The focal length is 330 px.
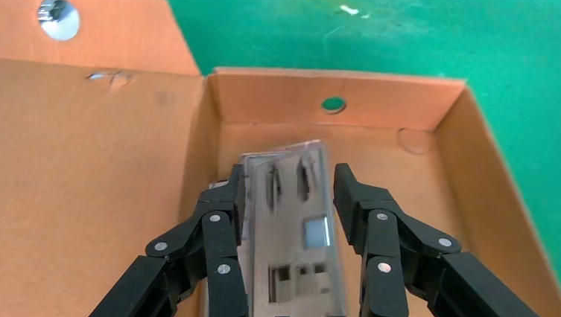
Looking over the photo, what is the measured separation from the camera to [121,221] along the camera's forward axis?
15.2cm

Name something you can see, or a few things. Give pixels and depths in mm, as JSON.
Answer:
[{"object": "silver plate", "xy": [294, 231], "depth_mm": 189}]

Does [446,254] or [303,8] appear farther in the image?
[303,8]

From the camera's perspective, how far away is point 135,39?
196 millimetres

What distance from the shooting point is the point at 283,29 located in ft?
1.05

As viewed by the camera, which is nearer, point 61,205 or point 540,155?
point 61,205

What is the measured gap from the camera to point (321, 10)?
0.34 meters

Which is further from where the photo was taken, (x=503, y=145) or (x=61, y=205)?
(x=503, y=145)

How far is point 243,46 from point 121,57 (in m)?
0.13

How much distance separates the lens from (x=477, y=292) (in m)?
0.09

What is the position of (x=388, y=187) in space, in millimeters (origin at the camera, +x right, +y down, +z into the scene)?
(76, 20, 232)

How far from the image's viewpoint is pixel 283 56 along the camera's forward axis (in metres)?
0.30

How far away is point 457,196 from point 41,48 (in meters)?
0.29

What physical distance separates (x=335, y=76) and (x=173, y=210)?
136mm

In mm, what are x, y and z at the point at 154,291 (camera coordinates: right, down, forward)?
(-36, 38, 90)

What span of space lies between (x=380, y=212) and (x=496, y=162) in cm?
12.4

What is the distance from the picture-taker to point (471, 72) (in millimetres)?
307

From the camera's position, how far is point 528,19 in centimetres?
35.9
